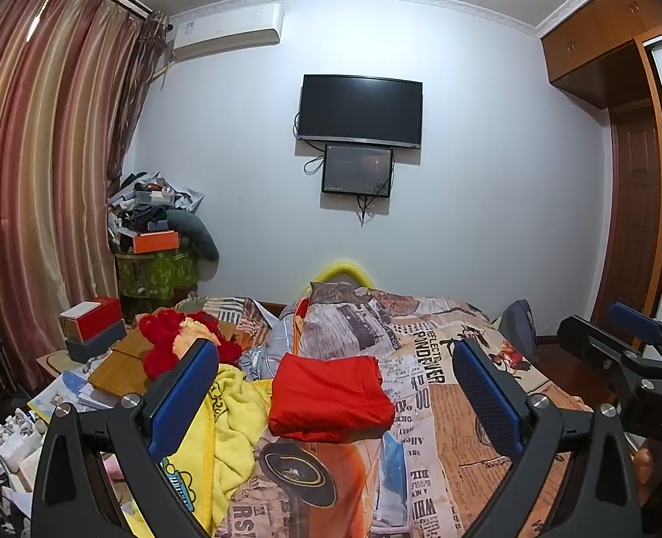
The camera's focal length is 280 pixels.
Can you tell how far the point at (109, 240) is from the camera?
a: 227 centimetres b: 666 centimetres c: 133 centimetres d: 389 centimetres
c: 133 centimetres
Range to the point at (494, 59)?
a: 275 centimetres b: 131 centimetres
b: 131 centimetres
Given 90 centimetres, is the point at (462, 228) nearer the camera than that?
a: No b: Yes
a: No
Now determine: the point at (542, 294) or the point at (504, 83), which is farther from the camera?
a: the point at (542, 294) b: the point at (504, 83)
a: the point at (542, 294)
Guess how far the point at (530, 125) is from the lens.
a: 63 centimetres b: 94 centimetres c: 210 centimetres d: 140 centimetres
d: 140 centimetres
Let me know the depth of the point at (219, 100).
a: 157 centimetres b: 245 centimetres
a: 157 centimetres
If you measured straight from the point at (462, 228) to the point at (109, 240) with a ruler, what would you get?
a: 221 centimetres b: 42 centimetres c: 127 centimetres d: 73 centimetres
a: 221 centimetres
